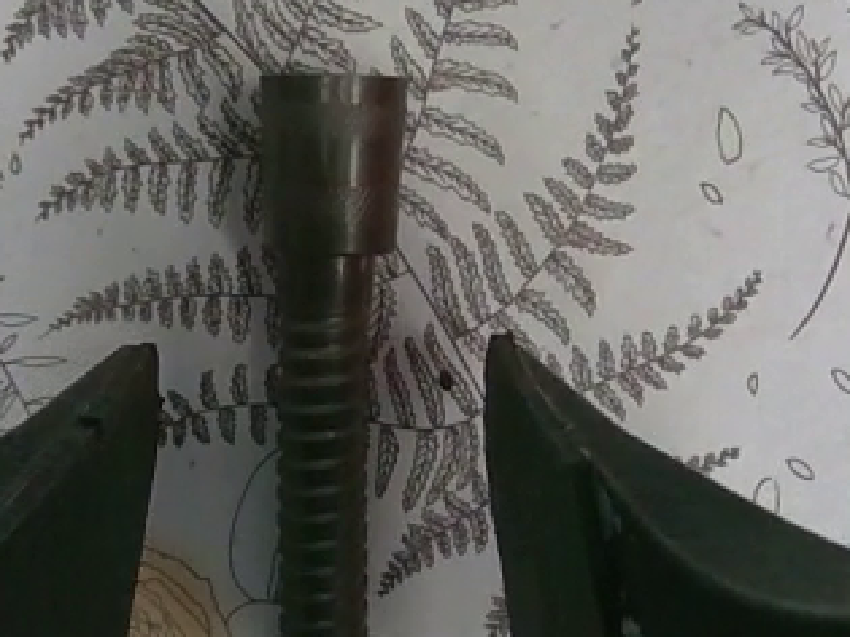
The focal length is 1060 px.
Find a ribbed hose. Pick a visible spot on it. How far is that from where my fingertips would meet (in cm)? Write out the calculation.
Where the fingertips would meet: at (320, 369), depth ≈ 14.9 cm
Ribbed hose: at (325, 295), depth ≈ 15.2 cm
Forward = object depth - fingertip depth = 15.2 - 14.9 = 0.3 cm
Right of the fingertips ≈ 0.1 cm
Down from the fingertips ≈ -1.0 cm
Straight-line distance = sqrt(forward^2 + right^2 + down^2) = sqrt(0.3^2 + 0.1^2 + (-1.0)^2) = 1.0 cm
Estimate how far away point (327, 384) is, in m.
0.155
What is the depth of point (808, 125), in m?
0.166
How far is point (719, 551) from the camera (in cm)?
7.8
